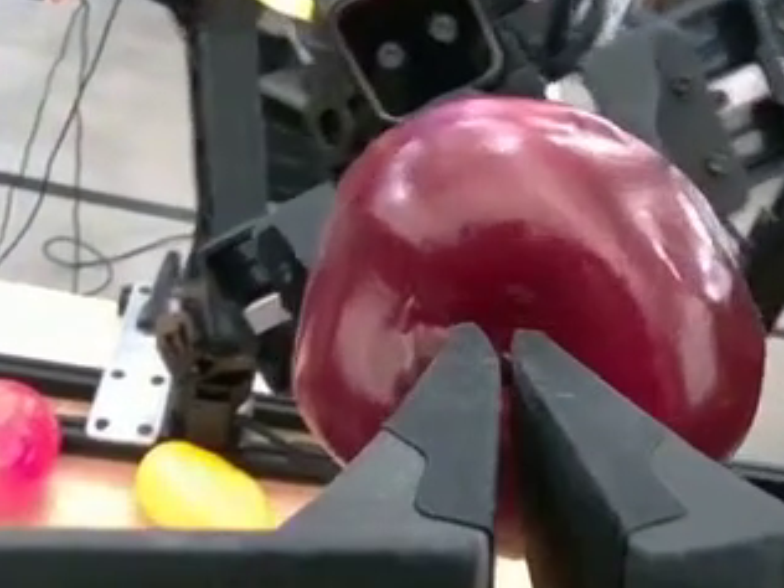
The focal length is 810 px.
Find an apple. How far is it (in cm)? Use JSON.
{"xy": [539, 281], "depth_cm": 11.4}
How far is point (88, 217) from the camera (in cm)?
230.8
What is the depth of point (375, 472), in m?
0.068
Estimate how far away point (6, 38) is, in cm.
305.2
